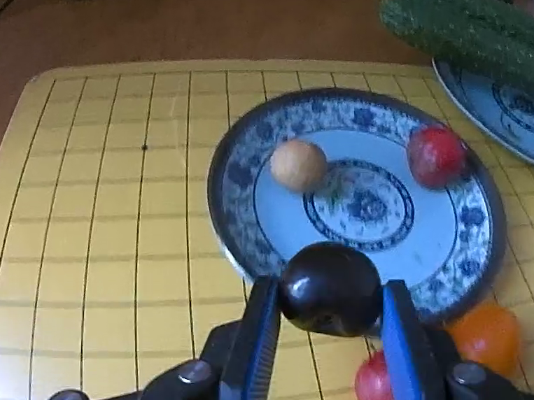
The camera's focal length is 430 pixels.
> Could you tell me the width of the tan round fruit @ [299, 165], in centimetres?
The tan round fruit @ [299, 165]: about 2.6 cm.
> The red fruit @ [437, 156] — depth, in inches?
It's 8.2 in away.
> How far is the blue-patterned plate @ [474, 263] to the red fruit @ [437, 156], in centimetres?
5.5 cm or so.
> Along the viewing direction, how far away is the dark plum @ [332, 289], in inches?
4.4 in.
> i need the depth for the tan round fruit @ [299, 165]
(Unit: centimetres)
That's 19.6 cm.
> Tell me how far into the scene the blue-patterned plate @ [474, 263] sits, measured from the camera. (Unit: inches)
7.6 in from the camera.
